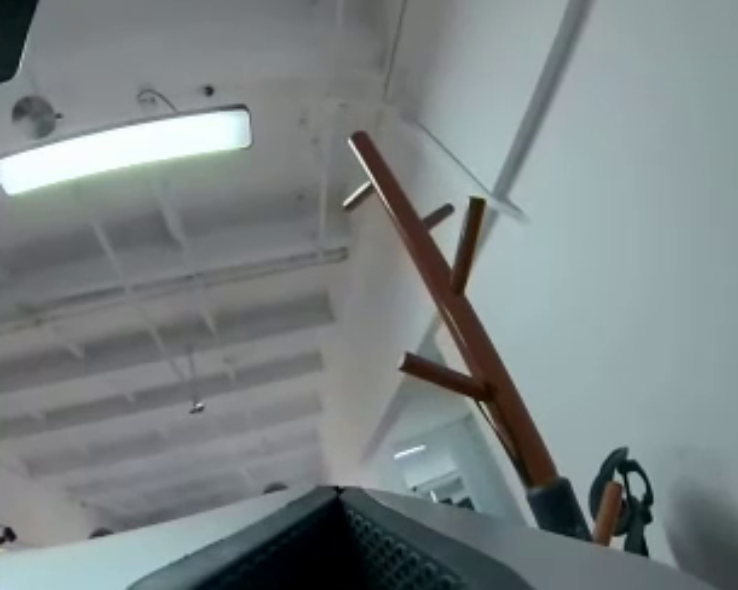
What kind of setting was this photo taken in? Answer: It was taken indoors, in a room with white walls and a high white ceiling with beams.
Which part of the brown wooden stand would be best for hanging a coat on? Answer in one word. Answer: Pegs
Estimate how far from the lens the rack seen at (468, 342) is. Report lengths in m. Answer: 0.31
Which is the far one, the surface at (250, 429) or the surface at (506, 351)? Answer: surface at (250, 429)
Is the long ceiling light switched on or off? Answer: The long ceiling light is switched on.
